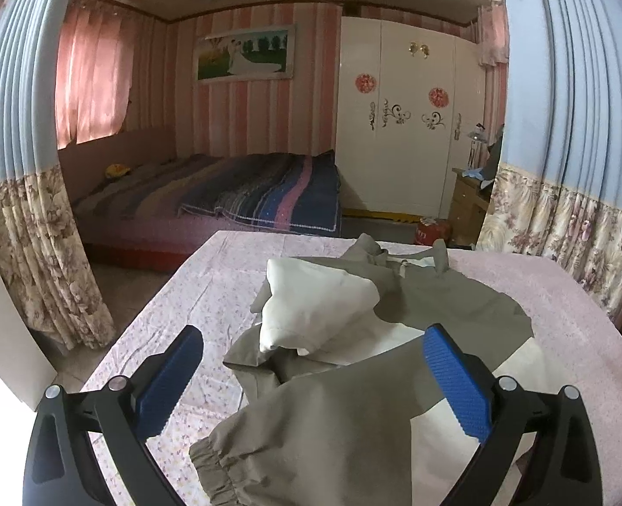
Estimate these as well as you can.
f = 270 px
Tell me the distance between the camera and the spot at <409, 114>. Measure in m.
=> 2.32 m
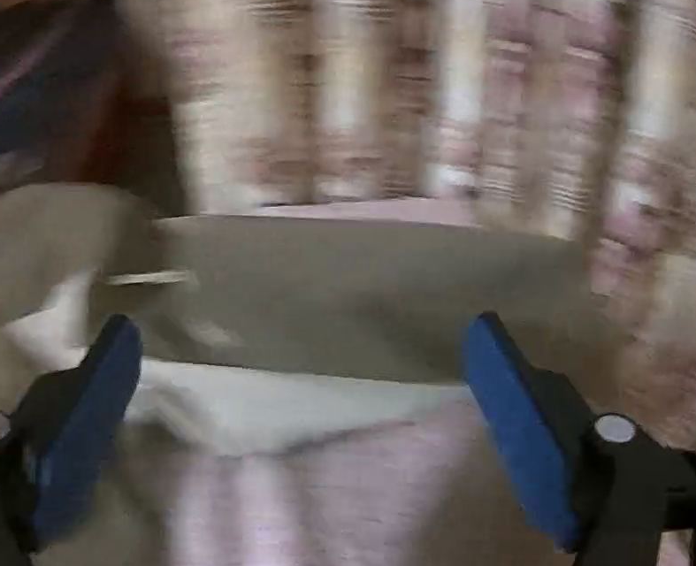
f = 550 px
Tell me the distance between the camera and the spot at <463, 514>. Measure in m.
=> 0.28 m
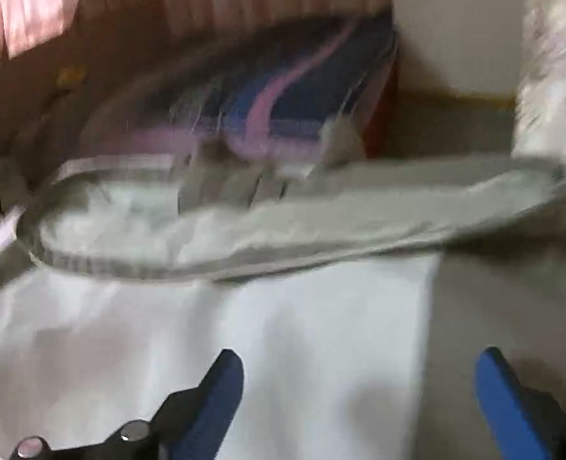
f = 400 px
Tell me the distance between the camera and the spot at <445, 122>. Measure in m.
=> 2.13 m
